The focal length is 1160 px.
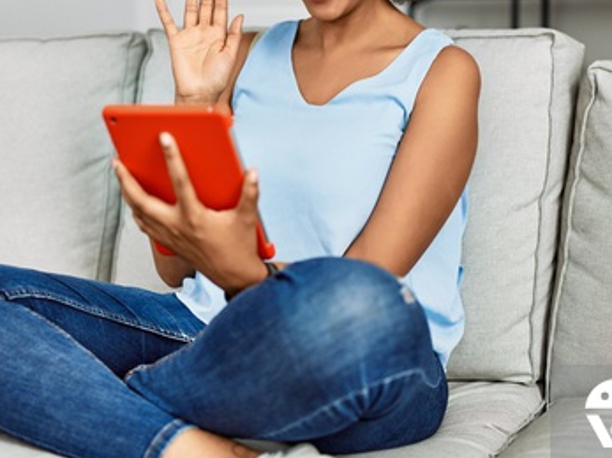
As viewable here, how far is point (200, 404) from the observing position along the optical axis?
120 centimetres

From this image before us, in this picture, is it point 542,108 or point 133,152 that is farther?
point 542,108

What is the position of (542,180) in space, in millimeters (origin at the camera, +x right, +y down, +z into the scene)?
(322, -67, 1589)

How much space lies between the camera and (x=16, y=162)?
1.96 metres

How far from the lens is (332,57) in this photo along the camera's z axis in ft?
4.96

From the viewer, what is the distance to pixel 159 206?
1.20 meters

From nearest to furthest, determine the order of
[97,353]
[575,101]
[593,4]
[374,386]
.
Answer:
[374,386], [97,353], [575,101], [593,4]

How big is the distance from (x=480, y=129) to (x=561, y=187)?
0.14 m

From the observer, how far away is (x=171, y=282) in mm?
1549

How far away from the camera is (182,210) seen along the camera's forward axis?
46.7 inches

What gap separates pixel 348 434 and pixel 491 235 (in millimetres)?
446

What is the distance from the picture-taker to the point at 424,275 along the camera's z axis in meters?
1.43

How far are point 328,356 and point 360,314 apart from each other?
0.05m

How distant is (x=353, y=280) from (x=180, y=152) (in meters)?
0.22

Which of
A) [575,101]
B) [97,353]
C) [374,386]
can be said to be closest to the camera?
[374,386]

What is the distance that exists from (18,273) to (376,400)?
0.46 meters

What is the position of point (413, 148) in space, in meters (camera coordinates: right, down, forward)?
(0.12, -0.09, 1.34)

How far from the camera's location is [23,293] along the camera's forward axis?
1.32 metres

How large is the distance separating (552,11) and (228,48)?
308 centimetres

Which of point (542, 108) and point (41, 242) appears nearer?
point (542, 108)

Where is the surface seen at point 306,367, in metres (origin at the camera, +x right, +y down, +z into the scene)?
(0.00, 0.13, 1.11)

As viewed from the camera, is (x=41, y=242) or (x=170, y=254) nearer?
(x=170, y=254)

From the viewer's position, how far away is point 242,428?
1186 mm
